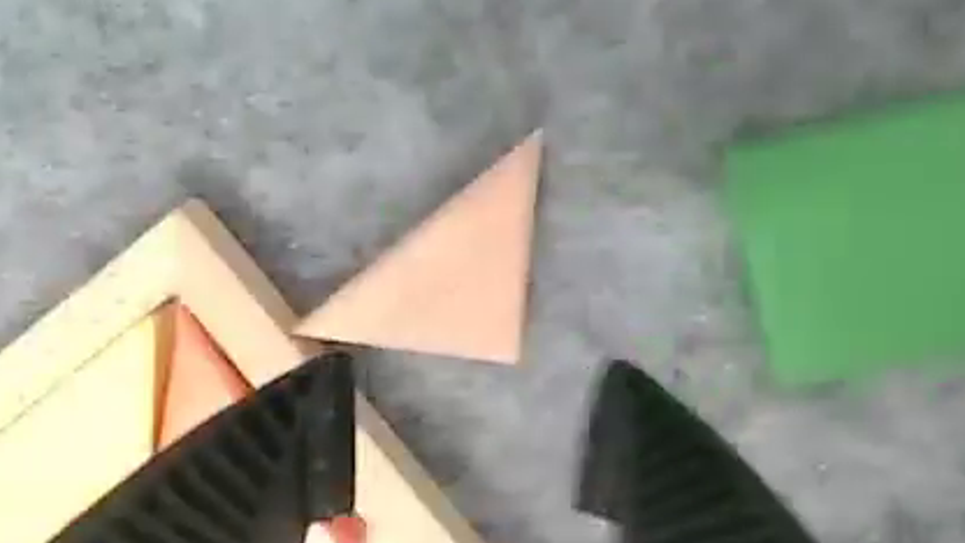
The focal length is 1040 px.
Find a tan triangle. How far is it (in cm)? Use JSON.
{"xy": [439, 281], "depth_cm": 15.6}
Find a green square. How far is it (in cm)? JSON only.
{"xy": [880, 235], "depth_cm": 14.4}
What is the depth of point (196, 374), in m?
0.162
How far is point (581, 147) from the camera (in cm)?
15.6
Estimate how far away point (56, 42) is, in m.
0.162
